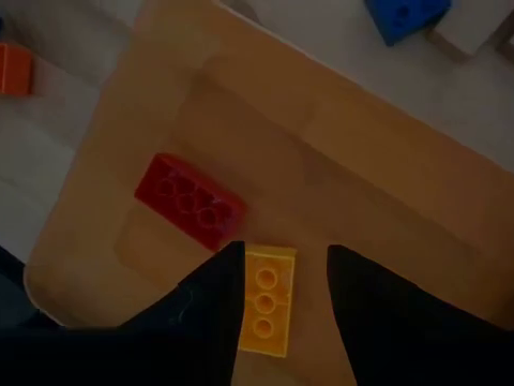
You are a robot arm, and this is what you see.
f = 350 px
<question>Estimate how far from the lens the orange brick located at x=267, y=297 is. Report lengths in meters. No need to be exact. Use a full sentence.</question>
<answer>The orange brick located at x=267, y=297 has a depth from the camera of 0.21 m.</answer>
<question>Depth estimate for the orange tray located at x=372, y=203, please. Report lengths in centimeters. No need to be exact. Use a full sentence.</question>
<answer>The distance between the lens and the orange tray located at x=372, y=203 is 22 cm.</answer>
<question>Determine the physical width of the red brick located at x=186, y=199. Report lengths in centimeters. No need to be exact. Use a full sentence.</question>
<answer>The real width of the red brick located at x=186, y=199 is roughly 4 cm.</answer>
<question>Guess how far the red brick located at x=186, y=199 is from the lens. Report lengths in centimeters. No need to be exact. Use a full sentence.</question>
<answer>The red brick located at x=186, y=199 sits 22 cm from the camera.</answer>
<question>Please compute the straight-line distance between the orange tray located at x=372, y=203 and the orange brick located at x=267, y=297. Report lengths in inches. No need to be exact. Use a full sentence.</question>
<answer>The actual distance between the orange tray located at x=372, y=203 and the orange brick located at x=267, y=297 is close to 3 in.</answer>
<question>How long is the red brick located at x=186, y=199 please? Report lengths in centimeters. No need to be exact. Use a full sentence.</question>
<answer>In real life, the red brick located at x=186, y=199 is about 7 cm long.</answer>
